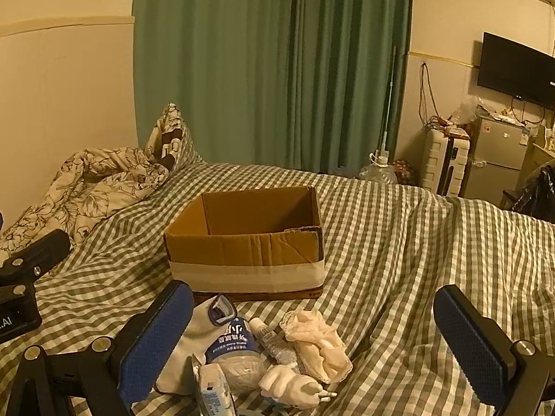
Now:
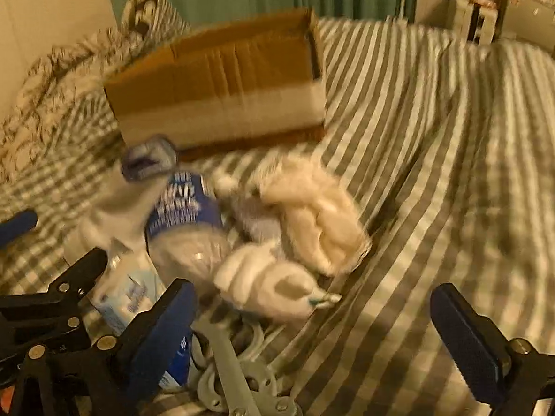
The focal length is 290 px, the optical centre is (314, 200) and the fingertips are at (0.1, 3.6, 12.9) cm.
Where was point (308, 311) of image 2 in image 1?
[317, 402]
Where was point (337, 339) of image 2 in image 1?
[336, 415]
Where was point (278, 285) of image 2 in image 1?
[303, 387]
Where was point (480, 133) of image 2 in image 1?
[431, 289]
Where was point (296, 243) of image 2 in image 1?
[307, 364]
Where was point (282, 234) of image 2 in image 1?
[297, 358]
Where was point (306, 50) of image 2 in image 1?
[316, 241]
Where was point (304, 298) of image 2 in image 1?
[316, 394]
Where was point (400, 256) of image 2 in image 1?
[371, 373]
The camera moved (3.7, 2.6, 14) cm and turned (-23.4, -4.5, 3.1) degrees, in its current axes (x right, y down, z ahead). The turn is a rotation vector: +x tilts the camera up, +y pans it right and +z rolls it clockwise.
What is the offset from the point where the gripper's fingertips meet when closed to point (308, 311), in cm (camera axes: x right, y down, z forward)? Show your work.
In image 1: (317, 402)
Lens distortion: too large to triangulate
Estimated depth ≈ 16.1 cm
Right of the camera ≈ -0.4 cm
Down from the camera ≈ 6.5 cm
From the fingertips = (right, down, depth) - fingertips = (-0.4, 6.5, 16.1) - (0.1, 3.6, 12.9) = (-0.5, 2.9, 3.2) cm
Between the fingers? no
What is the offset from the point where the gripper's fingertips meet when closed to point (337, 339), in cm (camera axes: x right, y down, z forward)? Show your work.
In image 1: (336, 415)
Lens distortion: too large to triangulate
Estimated depth ≈ 14.5 cm
Right of the camera ≈ 1.2 cm
Down from the camera ≈ 7.6 cm
From the fingertips = (right, down, depth) - fingertips = (1.2, 7.6, 14.5) - (0.1, 3.6, 12.9) = (1.1, 4.0, 1.6) cm
Between the fingers? no
